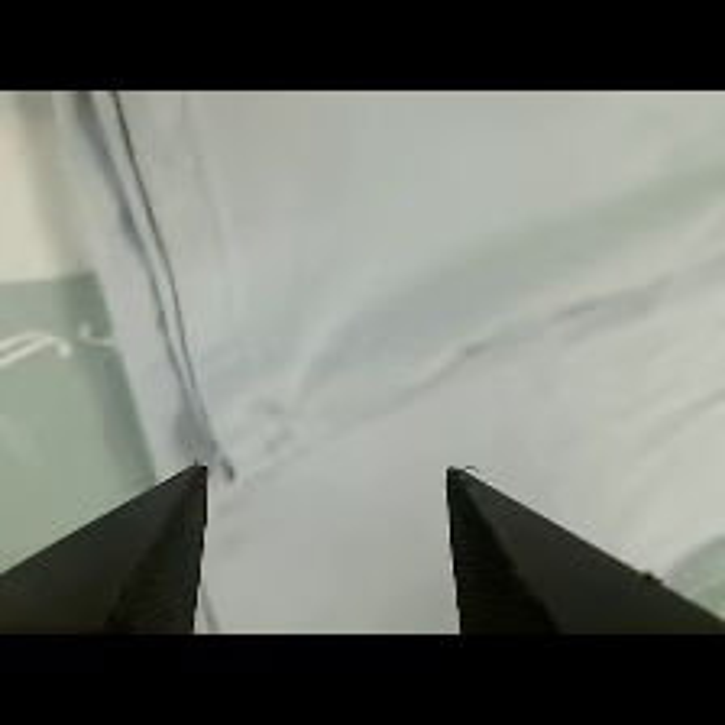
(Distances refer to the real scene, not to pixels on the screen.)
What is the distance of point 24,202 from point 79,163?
0.052 feet

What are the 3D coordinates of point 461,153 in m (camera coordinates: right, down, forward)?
(0.036, -0.066, 0.230)

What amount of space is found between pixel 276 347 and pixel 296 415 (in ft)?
0.086

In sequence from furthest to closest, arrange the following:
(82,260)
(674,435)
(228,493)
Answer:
(674,435)
(228,493)
(82,260)

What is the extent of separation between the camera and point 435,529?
0.301 meters

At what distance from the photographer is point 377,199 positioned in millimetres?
224

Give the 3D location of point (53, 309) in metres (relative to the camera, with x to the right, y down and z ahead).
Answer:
(-0.072, -0.017, 0.198)

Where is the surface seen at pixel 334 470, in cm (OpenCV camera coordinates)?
(-0.1, 3.3, 26.4)

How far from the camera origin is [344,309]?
237mm

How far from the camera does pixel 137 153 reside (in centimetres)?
18.9

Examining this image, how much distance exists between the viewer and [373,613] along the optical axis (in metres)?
0.308

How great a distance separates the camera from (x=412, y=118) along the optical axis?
0.714 ft

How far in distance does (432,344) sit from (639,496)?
0.517 feet

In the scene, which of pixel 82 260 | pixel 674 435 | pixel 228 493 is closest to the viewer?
pixel 82 260

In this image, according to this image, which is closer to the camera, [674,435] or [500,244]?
[500,244]

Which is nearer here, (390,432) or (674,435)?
(390,432)

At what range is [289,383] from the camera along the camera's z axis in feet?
0.788

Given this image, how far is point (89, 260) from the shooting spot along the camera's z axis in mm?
196

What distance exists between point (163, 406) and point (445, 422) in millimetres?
104

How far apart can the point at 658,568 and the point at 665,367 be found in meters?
0.126

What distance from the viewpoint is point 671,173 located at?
0.272 m

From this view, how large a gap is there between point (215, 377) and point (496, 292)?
0.099 m

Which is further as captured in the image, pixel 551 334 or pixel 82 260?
pixel 551 334
